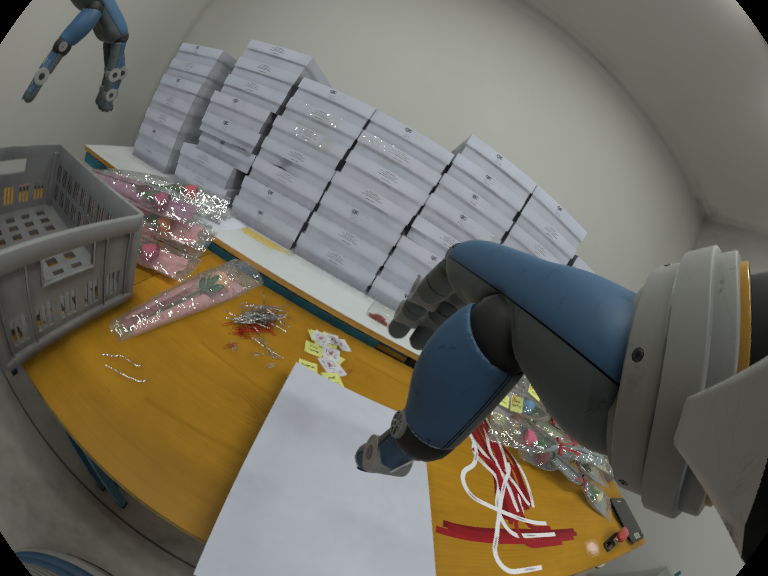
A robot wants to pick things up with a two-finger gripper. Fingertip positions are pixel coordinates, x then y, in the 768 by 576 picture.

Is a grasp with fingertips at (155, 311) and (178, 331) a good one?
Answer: Yes

